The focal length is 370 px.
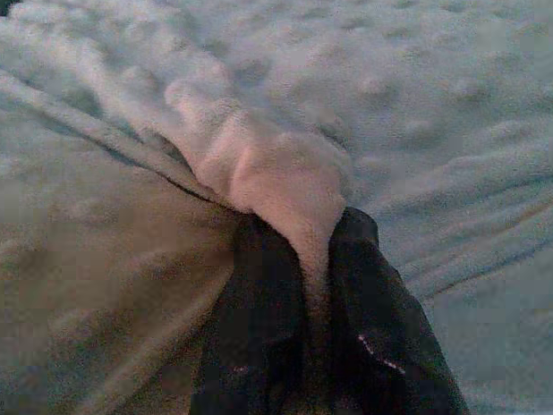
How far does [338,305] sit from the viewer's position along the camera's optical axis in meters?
0.062

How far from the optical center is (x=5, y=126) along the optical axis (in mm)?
111

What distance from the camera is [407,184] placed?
0.357 feet

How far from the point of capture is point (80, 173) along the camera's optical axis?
0.325ft

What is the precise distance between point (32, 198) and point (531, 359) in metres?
0.125

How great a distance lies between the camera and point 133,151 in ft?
0.343

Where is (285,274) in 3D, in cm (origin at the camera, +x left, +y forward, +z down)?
(-0.1, 6.4, 1.2)

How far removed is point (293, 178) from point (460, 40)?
0.123 m

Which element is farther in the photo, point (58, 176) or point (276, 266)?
point (58, 176)

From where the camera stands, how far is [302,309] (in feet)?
0.199

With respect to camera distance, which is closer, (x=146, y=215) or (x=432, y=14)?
(x=146, y=215)

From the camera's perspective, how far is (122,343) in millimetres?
72

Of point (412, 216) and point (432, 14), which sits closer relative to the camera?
point (412, 216)

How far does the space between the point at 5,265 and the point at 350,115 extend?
10.9cm

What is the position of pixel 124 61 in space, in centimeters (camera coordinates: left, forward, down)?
(5.7, 13.7, -5.5)

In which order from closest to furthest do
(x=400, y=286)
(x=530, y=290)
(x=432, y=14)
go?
(x=400, y=286), (x=530, y=290), (x=432, y=14)

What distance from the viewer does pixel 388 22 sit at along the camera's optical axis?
0.164 metres

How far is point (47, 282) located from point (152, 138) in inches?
1.98

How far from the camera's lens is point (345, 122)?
0.128 meters

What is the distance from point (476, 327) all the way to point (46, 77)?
0.522 feet

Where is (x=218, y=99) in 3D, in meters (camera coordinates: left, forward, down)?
(0.016, 0.103, -0.030)

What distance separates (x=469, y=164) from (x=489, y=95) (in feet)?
0.125

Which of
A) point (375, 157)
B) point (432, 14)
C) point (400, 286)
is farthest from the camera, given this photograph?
point (432, 14)
